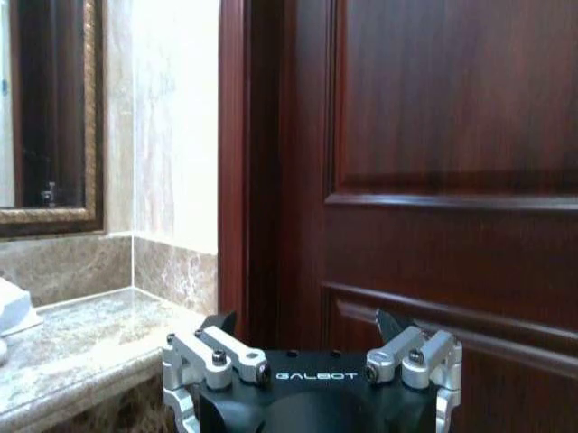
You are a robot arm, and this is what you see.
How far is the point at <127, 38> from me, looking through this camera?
I'd say 83.6cm.
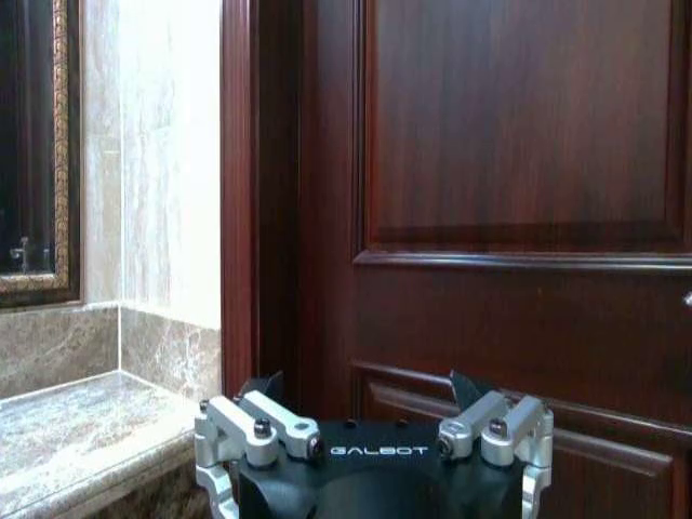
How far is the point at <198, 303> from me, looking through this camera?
I'd say 66.1cm.
